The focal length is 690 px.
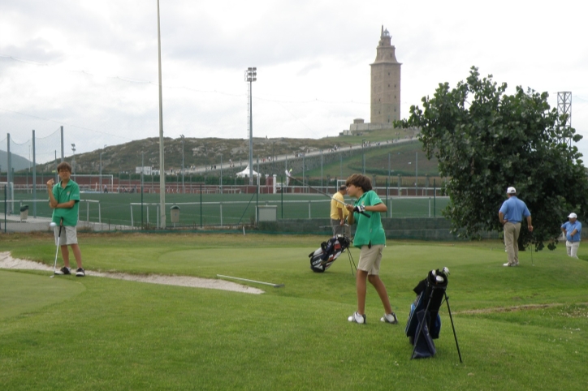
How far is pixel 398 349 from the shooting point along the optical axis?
268 inches

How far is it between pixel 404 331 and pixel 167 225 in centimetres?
3201

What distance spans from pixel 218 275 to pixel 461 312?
16.2ft

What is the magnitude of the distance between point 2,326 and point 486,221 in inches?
565

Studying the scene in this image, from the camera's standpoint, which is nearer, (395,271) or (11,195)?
(395,271)

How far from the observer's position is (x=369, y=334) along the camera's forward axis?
732 centimetres

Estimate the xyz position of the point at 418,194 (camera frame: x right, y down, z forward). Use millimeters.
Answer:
(12880, -126, 71500)

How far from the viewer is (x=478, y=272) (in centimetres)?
1525

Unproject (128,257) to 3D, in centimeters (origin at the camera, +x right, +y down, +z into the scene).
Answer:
(-441, 166, 1848)

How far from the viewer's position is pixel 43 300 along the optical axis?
8781mm

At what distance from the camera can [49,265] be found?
16.1 meters

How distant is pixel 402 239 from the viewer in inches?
1378

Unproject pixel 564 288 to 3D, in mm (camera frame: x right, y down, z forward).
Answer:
(5868, 2015, 14992)

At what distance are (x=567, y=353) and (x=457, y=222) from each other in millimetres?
12150

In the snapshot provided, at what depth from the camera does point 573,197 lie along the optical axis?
18.5 meters

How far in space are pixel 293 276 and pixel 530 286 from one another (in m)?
5.17

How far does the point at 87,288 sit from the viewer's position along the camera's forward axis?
10195 millimetres

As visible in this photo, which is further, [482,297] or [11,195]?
[11,195]

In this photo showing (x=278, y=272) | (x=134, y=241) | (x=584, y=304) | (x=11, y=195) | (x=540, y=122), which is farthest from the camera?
(x=11, y=195)

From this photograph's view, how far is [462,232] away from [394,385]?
1512 cm

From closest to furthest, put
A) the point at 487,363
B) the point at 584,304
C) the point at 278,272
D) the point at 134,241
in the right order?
the point at 487,363 → the point at 584,304 → the point at 278,272 → the point at 134,241

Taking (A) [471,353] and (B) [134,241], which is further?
(B) [134,241]

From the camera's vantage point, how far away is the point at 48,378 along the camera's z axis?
5352mm
